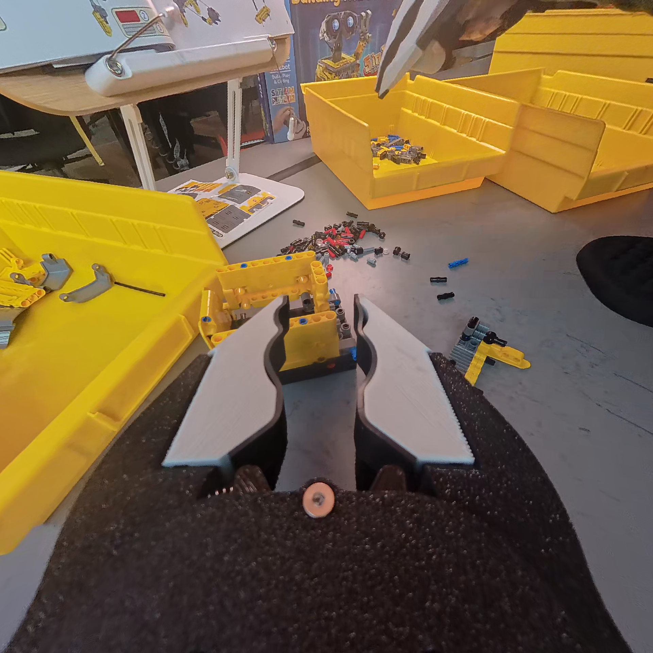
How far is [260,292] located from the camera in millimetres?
212

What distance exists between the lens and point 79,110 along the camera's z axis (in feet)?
0.68

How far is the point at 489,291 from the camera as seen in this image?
27.3 cm

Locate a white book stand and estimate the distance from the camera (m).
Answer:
(284, 195), 0.418 m

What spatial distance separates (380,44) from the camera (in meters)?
0.54

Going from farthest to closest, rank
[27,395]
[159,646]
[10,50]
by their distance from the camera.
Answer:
[27,395] > [10,50] > [159,646]

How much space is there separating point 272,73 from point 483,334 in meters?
0.60

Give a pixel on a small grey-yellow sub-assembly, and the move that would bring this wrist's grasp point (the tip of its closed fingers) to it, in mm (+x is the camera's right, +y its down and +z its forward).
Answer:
[484,348], offset (127, 32, 67)

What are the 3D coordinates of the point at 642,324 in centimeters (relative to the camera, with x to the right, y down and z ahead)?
(27.5, -0.1, 23.8)

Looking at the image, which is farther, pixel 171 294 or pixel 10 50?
pixel 171 294

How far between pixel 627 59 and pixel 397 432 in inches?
31.87

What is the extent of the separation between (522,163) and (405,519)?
0.49 metres

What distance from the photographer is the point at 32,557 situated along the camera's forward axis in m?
0.15

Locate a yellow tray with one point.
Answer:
(106, 353)

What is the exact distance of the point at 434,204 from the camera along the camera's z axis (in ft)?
1.28

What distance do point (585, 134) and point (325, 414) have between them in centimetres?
40.3

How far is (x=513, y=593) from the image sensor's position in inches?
1.63

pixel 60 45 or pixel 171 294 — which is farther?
pixel 171 294

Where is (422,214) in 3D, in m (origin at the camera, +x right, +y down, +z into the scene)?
(0.131, -0.153, 0.374)

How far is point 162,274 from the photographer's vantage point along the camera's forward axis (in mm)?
265
